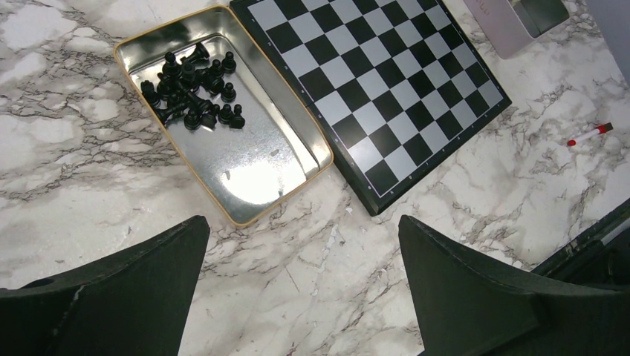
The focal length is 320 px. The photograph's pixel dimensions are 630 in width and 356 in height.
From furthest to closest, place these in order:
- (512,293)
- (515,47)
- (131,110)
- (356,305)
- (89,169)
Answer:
(515,47)
(356,305)
(131,110)
(89,169)
(512,293)

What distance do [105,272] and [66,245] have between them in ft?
0.816

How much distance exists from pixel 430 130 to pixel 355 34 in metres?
0.149

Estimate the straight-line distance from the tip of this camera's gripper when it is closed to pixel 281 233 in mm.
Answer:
187

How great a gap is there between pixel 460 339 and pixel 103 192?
0.308 metres

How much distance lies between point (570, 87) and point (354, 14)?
0.404 m

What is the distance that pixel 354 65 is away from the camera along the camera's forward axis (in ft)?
1.250

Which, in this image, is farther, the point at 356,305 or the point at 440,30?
the point at 440,30

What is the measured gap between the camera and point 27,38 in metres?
0.293

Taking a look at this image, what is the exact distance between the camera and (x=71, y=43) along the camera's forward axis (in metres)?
0.304

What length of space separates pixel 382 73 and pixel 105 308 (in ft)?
1.242

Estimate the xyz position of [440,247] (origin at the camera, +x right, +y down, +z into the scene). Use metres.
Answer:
(0.039, 0.021, 0.101)

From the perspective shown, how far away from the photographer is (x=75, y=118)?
292 millimetres

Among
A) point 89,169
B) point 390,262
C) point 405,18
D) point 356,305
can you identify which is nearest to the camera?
point 89,169

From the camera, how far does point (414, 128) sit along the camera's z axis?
391 mm

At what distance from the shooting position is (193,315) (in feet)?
0.951

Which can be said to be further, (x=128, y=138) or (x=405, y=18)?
(x=405, y=18)

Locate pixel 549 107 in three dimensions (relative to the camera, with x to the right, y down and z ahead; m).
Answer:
(0.367, -0.118, 0.505)

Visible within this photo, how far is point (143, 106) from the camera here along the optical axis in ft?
1.026

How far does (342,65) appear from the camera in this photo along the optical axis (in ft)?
1.234

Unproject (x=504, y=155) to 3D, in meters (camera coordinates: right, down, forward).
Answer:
(0.263, -0.037, 0.452)

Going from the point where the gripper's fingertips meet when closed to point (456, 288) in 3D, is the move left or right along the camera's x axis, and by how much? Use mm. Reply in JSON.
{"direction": "right", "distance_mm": 46}

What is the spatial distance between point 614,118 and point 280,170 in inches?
23.72

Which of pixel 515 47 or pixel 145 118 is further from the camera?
pixel 515 47

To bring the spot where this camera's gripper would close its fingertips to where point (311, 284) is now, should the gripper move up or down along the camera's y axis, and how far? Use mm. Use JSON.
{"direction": "down", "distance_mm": 87}

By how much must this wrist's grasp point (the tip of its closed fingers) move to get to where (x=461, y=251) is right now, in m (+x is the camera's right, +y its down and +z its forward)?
(0.051, 0.003, -0.051)

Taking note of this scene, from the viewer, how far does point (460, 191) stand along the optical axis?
41.5cm
